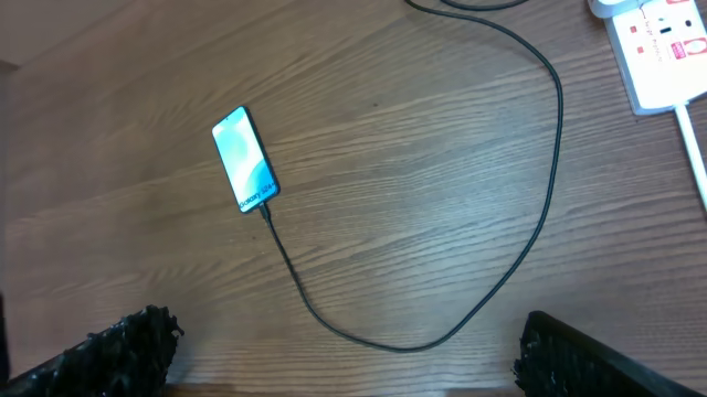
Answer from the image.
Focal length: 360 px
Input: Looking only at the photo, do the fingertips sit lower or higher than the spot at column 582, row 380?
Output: higher
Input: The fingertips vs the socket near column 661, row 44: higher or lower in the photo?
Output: lower
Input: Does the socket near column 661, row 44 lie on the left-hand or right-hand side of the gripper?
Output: right
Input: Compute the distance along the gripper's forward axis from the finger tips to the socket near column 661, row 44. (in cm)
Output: 29.5
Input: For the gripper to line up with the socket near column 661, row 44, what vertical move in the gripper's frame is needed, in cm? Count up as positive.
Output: 6.3
